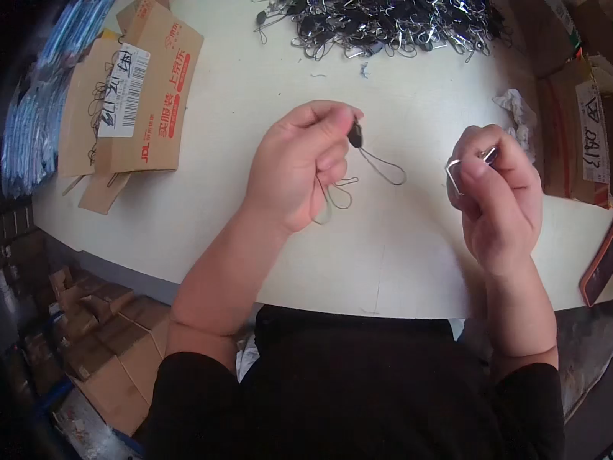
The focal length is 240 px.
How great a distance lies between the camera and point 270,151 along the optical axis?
16.6cm

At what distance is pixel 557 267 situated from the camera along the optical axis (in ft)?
0.57

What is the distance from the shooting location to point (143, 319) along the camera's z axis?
1.41m

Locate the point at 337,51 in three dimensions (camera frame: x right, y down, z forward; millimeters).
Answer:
(26, -197, 204)

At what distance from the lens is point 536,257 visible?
0.18m

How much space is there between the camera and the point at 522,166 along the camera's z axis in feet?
0.29

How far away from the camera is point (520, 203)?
3.59 inches

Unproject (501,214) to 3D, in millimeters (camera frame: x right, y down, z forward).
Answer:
(100, -9, 91)

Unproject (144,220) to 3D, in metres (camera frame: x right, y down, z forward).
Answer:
(-0.256, -0.015, 0.308)

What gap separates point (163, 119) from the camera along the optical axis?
22.7 cm

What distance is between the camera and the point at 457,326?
37.2 centimetres

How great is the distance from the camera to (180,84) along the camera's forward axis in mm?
233
